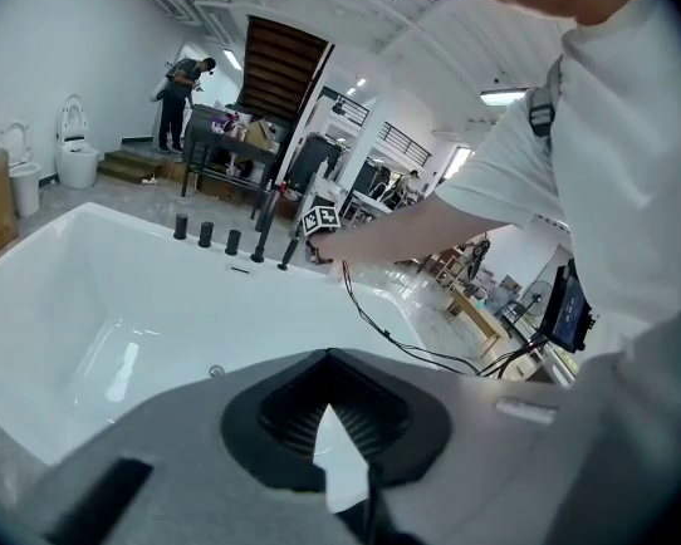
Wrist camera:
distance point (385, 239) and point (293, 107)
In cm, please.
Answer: 449.6 cm
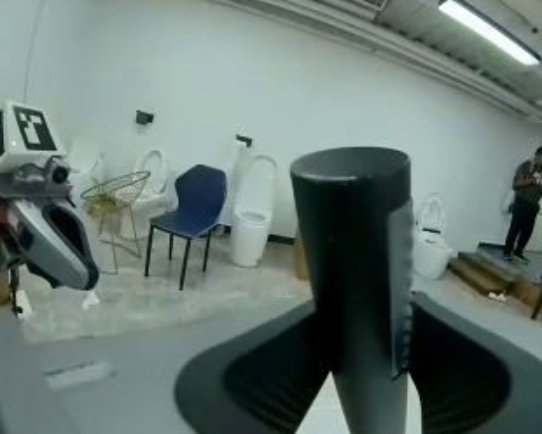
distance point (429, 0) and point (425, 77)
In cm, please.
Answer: 140.4 cm
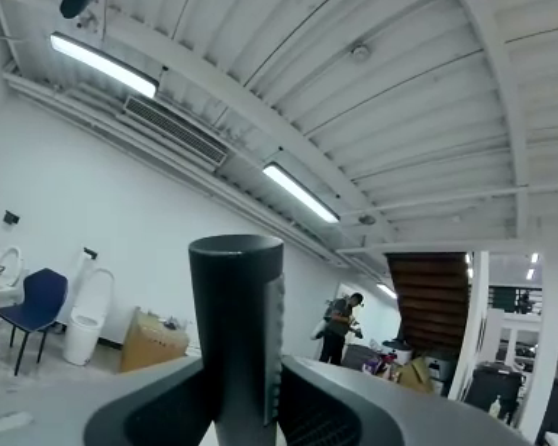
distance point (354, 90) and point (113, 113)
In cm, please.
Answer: 260.2 cm
